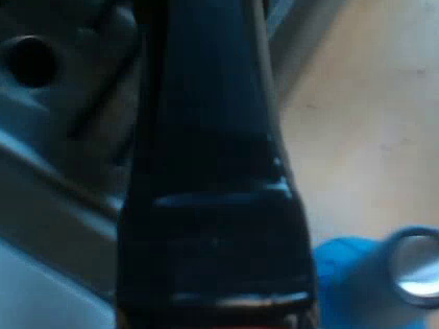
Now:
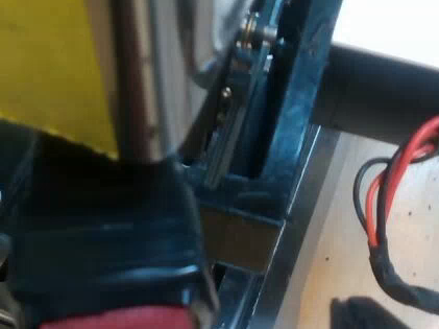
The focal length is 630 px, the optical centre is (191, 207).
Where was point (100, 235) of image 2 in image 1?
moved
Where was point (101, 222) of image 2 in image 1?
moved
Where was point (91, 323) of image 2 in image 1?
moved
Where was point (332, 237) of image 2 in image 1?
[324, 80]
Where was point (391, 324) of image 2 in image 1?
on the gripper
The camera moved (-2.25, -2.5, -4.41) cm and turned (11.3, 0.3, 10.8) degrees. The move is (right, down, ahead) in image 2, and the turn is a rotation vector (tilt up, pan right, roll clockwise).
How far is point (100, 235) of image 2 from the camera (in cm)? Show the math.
Match in image 1: it moved, so can't triangulate
Depth ≈ 8.1 cm
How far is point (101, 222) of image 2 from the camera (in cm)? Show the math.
Match in image 1: it moved, so can't triangulate
Depth ≈ 8.2 cm
